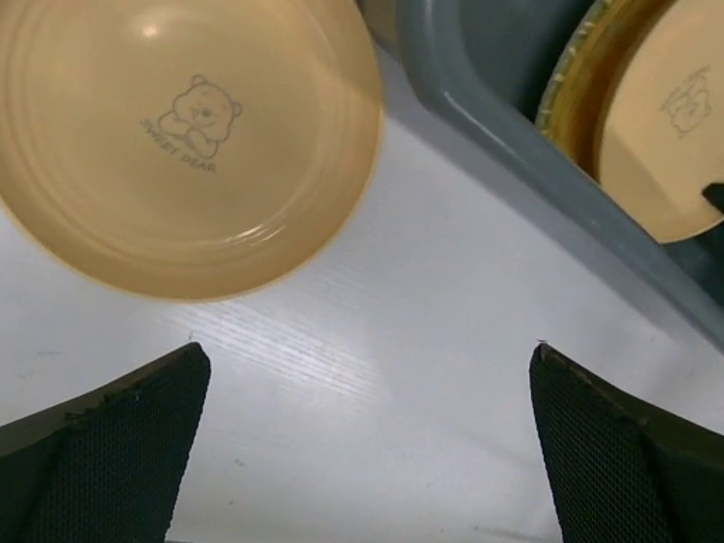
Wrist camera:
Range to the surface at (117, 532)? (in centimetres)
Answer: About 10.0 centimetres.
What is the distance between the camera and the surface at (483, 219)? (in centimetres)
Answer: About 41.4 centimetres.
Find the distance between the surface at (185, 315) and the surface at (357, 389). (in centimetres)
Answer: About 15.1 centimetres.
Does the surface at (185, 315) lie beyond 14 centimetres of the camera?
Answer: Yes.
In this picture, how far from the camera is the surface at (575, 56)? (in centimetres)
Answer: About 34.1 centimetres.
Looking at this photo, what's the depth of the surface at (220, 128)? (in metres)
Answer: About 0.309 metres.
